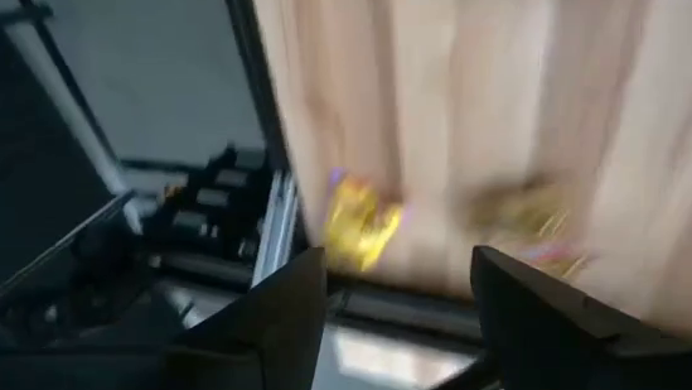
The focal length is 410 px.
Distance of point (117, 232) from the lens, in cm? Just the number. 52.7
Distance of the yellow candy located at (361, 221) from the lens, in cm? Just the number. 33.9
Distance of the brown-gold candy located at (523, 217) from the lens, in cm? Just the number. 28.6
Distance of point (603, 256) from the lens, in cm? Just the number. 28.3
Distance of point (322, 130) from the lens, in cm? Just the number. 30.4
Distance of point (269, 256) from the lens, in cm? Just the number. 36.7
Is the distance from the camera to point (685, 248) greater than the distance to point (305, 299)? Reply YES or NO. YES
